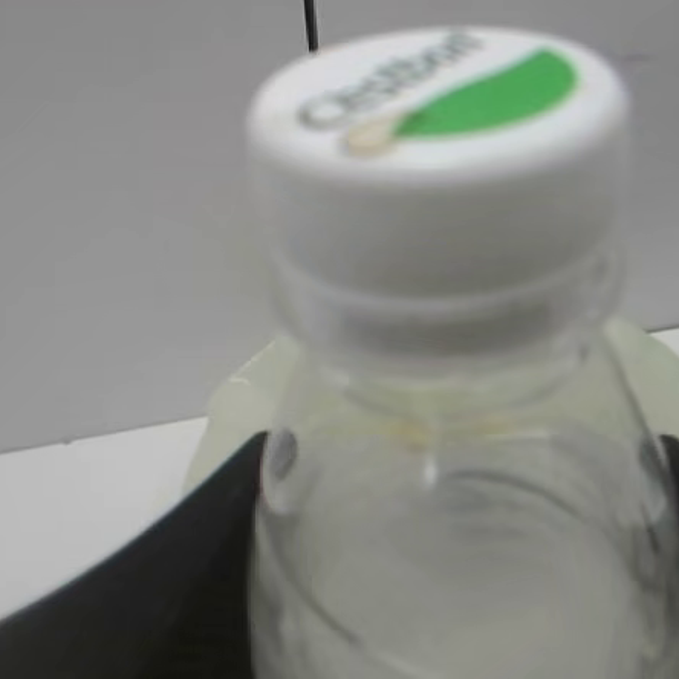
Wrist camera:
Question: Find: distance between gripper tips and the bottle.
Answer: Approx. 22.4 centimeters

